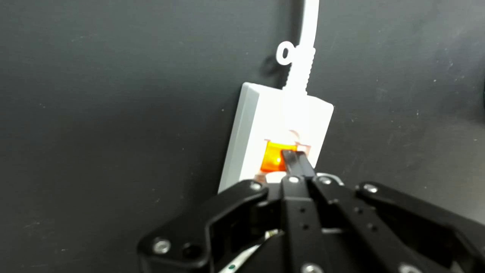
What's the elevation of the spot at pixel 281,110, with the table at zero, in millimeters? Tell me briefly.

It's 38 millimetres up.

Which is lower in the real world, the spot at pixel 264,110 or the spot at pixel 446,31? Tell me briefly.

It's the spot at pixel 446,31.

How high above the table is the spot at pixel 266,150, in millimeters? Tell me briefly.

It's 37 millimetres up.

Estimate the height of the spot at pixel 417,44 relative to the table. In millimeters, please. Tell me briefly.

Its height is 0 millimetres.

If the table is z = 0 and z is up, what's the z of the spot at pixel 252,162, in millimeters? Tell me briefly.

It's 37 millimetres up.

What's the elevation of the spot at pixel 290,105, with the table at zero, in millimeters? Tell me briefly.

Its height is 38 millimetres.

